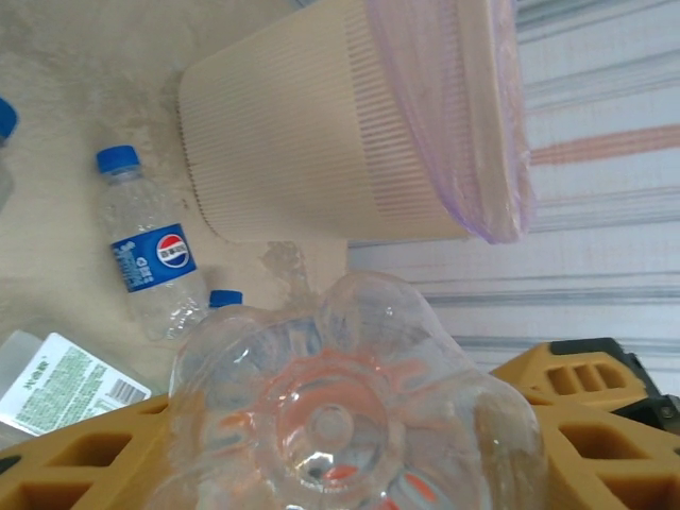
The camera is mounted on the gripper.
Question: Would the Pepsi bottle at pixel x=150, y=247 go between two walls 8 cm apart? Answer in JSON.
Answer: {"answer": true}

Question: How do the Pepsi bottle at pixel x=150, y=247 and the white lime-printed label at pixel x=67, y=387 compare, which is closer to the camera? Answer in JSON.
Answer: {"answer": "white lime-printed label"}

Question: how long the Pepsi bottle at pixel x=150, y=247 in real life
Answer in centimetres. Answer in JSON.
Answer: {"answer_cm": 16}

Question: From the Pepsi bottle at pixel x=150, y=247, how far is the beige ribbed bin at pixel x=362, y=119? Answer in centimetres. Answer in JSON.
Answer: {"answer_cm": 19}

